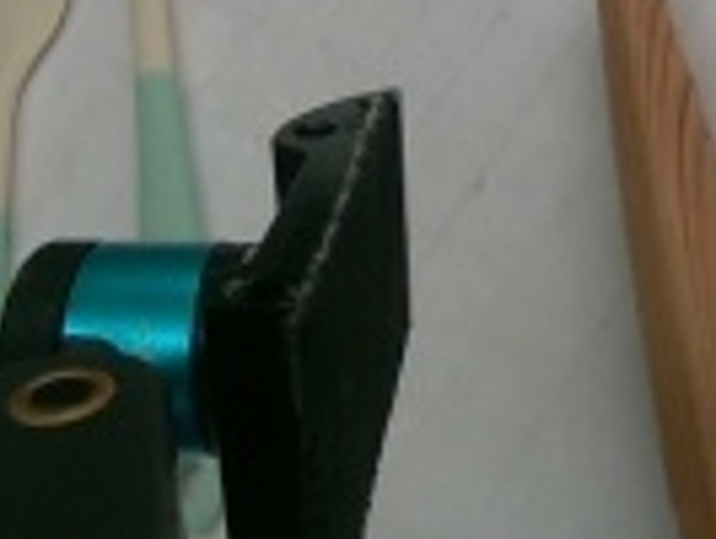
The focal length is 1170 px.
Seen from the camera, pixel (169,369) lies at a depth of 0.08m.
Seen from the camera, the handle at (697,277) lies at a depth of 0.17m.
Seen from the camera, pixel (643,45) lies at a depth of 0.20m.
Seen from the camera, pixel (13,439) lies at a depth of 0.07m.
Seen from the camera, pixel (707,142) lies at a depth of 0.19m.
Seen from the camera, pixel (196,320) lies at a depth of 0.08m.
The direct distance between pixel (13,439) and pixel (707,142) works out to 0.14m.
